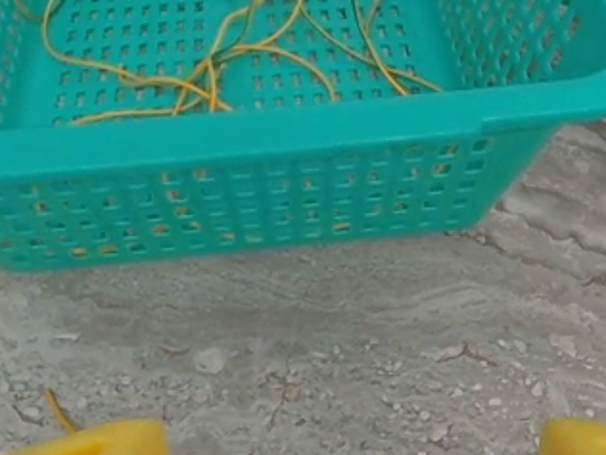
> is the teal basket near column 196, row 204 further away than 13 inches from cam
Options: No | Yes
No
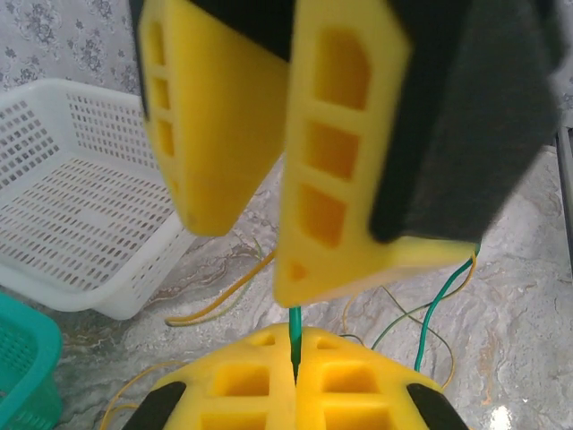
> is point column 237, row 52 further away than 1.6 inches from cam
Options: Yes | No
Yes
